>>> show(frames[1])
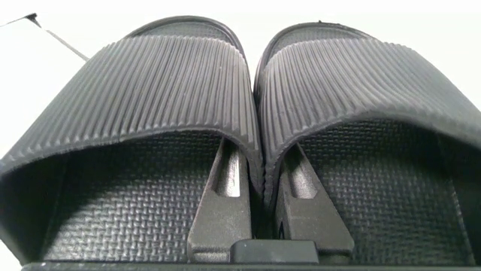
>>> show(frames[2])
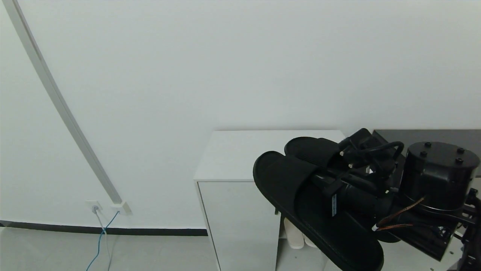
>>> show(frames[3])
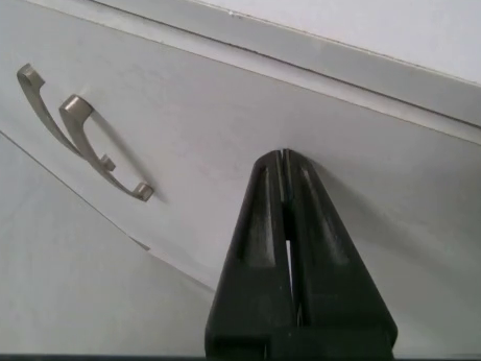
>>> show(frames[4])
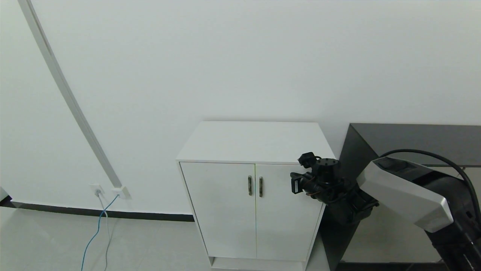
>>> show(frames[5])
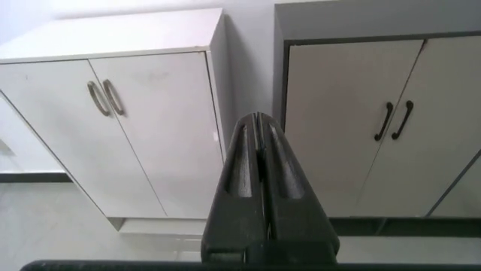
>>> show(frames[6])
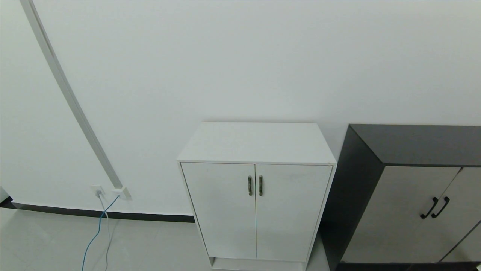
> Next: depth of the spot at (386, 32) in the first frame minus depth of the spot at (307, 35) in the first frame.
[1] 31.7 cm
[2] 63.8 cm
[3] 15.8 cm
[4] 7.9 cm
[1] 31.7 cm
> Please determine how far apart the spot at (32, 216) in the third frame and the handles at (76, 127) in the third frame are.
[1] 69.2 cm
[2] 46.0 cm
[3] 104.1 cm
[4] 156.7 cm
[3] 104.1 cm
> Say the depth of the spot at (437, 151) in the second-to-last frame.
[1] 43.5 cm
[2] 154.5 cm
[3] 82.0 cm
[3] 82.0 cm
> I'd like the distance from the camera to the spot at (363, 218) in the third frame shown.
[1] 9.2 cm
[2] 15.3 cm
[2] 15.3 cm
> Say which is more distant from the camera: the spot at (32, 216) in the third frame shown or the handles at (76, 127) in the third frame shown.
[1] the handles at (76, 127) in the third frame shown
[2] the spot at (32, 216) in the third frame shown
[2] the spot at (32, 216) in the third frame shown
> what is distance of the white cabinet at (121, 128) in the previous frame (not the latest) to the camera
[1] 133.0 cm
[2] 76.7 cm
[2] 76.7 cm
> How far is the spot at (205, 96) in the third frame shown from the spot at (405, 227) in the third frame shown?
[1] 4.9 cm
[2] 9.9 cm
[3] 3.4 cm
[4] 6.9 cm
[2] 9.9 cm
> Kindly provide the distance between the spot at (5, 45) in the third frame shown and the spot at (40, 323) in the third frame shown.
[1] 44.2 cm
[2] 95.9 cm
[2] 95.9 cm
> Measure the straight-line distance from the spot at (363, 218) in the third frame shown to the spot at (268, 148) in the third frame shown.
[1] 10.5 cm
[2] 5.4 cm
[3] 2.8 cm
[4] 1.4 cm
[2] 5.4 cm
